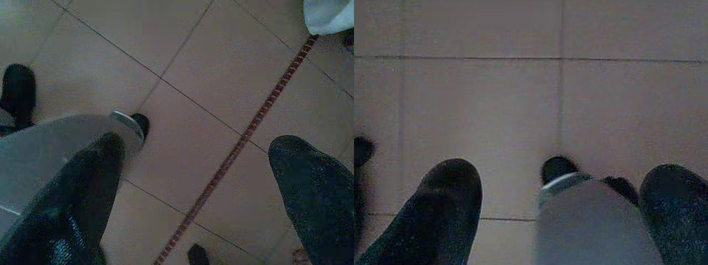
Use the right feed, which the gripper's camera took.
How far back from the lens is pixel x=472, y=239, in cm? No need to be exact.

Pixel x=472, y=239 sits about 9 centimeters away.

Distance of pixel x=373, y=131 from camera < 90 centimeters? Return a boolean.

true

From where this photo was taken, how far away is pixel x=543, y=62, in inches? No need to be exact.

25 inches.

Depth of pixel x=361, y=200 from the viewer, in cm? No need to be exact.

About 63 centimeters from the camera.

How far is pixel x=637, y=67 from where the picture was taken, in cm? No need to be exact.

The depth is 62 centimeters.

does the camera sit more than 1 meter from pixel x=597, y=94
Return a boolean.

false

